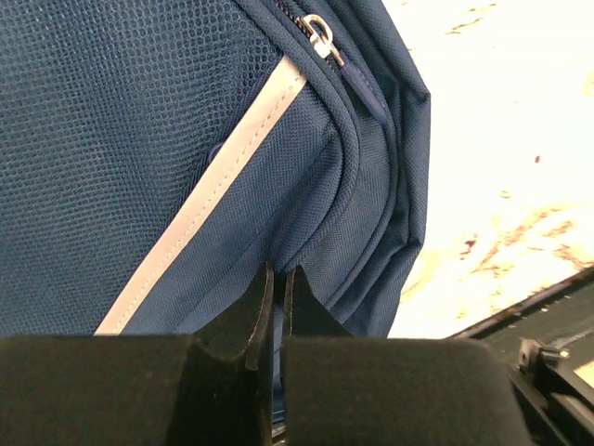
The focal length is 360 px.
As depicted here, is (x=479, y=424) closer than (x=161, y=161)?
Yes

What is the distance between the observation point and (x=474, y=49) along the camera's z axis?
222mm

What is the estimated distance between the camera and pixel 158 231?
0.511 feet

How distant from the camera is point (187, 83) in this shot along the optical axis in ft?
0.426

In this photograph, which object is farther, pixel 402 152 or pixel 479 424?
pixel 402 152

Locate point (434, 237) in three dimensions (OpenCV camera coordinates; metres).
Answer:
(0.105, 0.008, 0.282)

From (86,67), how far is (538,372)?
25.7cm

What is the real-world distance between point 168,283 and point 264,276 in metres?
0.057

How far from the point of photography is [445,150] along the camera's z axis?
249 mm

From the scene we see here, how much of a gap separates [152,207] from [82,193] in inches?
1.06

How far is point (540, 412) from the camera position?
0.168m

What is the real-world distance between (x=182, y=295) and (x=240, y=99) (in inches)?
3.56

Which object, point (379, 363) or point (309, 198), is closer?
point (379, 363)

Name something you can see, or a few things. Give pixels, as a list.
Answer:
- silver zipper slider (318, 32)

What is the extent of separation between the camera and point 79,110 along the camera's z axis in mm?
133

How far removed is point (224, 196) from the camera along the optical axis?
146mm

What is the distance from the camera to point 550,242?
0.314 metres

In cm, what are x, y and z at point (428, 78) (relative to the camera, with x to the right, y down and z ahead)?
(7.9, -9.2, 22.4)
